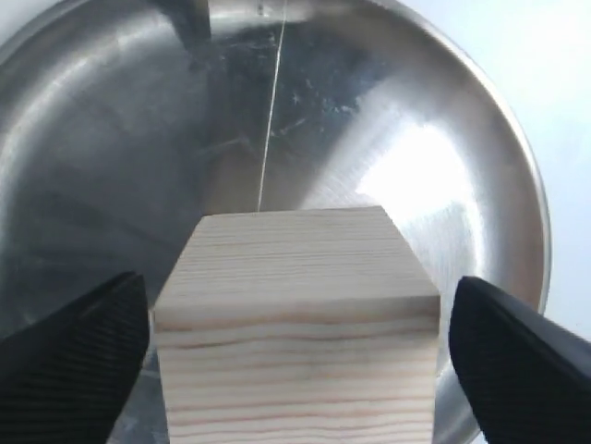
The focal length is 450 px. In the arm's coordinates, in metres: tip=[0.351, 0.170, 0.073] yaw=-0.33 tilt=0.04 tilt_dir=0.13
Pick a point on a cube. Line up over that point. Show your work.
Cube: pixel (295, 324)
Where the gripper would land: (300, 331)
Gap right in the image ≈ -0.003 m
Gap up in the image ≈ 0.008 m
Image right, in the arm's axes = (cos(yaw), sin(yaw)) = (cos(-0.33), sin(-0.33)) = (0.946, -0.324)
Image up, in the arm's axes = (-sin(yaw), cos(yaw)) = (0.324, 0.946)
Move = gap right × image right + gap up × image up = -0.003 × (0.946, -0.324) + 0.008 × (0.324, 0.946) = (0.000, 0.009) m
New position = tip + move = (0.351, 0.170) + (0.000, 0.009) = (0.351, 0.179) m
Distance to move = √(0.000² + 0.009²) = 0.009 m
Lined up already (within 0.02 m)? 0.009 < 0.02, so yes
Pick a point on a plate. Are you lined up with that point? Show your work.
Plate: pixel (112, 139)
Where the gripper would land: (300, 331)
Gap right in the image ≈ -0.071 m
Gap up in the image ≈ 0.033 m
Image right, in the arm's axes = (cos(yaw), sin(yaw)) = (cos(-0.33), sin(-0.33)) = (0.946, -0.324)
Image up, in the arm's axes = (-sin(yaw), cos(yaw)) = (0.324, 0.946)
Move = gap right × image right + gap up × image up = -0.071 × (0.946, -0.324) + 0.033 × (0.324, 0.946) = (-0.056, 0.054) m
New position = tip + move = (0.351, 0.170) + (-0.056, 0.054) = (0.295, 0.224) m
Distance to move = √((-0.056)² + 0.054²) = 0.078 m
Lined up (within 0.02 m)? 0.078 ≥ 0.02, so no
